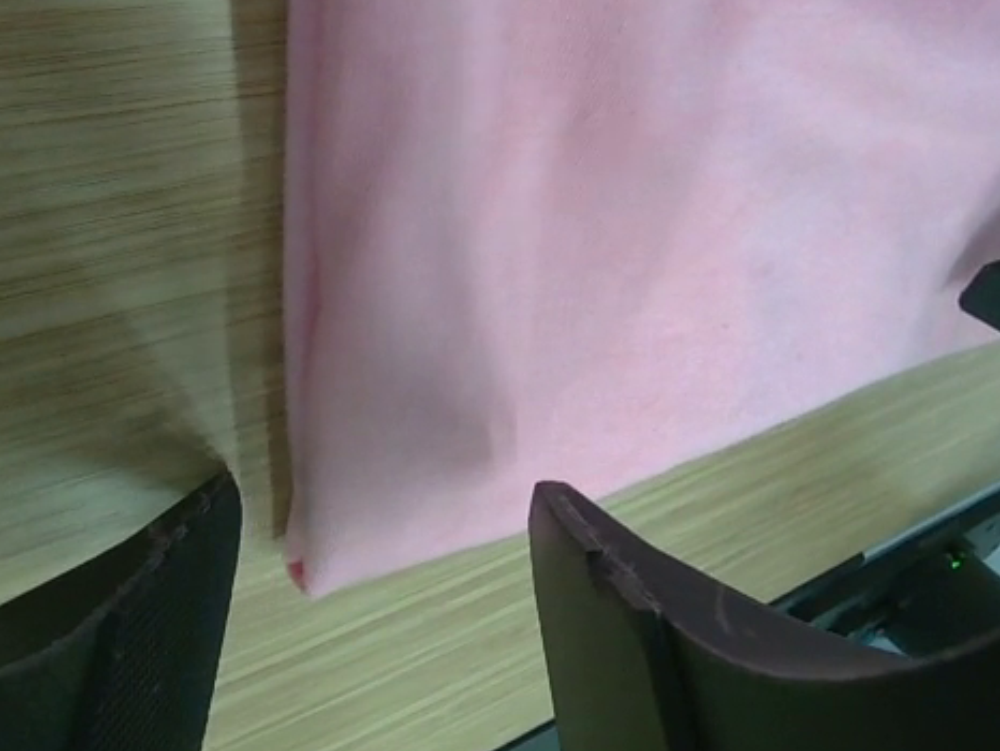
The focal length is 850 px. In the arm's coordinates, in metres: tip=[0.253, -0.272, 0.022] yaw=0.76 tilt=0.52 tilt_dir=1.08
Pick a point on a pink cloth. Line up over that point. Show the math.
Pink cloth: at (664, 157)
Where the gripper would land: (372, 477)
Offset right in the image ≈ 0.052 m
Offset up in the image ≈ 0.051 m
Image right, in the arm's axes = (cos(yaw), sin(yaw)) = (cos(0.76), sin(0.76)) = (0.725, 0.689)
Image up, in the arm's axes = (-sin(yaw), cos(yaw)) = (-0.689, 0.725)
Move = offset right * image right + offset up * image up = 0.052 * (0.725, 0.689) + 0.051 * (-0.689, 0.725) = (0.003, 0.073) m
Goal = tip + move = (0.253, -0.272) + (0.003, 0.073) = (0.256, -0.199) m
Length of the move = sqrt(0.003^2 + 0.073^2) = 0.073 m
Already lined up (within 0.02 m)? 0.073 >= 0.02, so no
